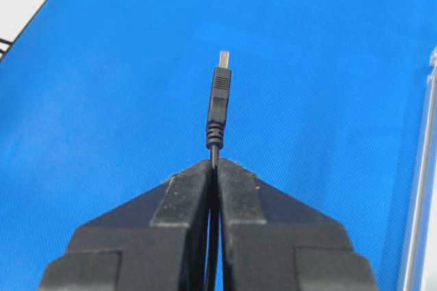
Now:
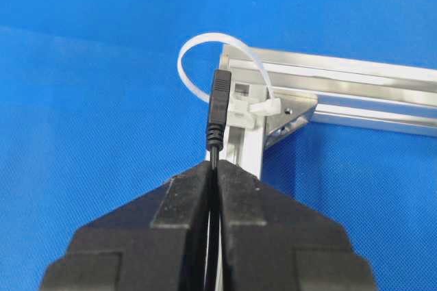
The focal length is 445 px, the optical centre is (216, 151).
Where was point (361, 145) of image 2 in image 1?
out of view
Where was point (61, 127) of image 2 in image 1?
[283, 81]
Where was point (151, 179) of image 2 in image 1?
[366, 141]
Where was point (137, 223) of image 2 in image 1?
on the gripper
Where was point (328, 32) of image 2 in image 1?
out of view
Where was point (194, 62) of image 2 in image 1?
[404, 43]
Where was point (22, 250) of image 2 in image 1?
hidden
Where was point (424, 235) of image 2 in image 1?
out of view
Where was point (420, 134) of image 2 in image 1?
out of view
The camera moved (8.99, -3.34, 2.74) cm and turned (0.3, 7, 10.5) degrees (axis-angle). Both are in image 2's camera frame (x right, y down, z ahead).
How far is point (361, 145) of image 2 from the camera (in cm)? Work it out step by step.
In image 1: out of view, so can't triangulate
Estimated depth ≈ 26.4 cm
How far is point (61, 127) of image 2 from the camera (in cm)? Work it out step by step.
In image 1: (283, 81)
Lens distortion: small
Corrected for the turn = (283, 81) rotated by (-0.3, -7, -10.5) degrees = (215, 78)
Parallax in x = 215 − 61 = 154 px
Pixels from centre = 215 − 216 = -1 px
Depth = (focal length × move right − pixels from centre × move ahead) ÷ parallax = (445 × 8.99 − (-1) × 2.74) ÷ 154 = (4000.55 − (-2.74)) ÷ 154 = 4003.29 ÷ 154 = 26.0 cm
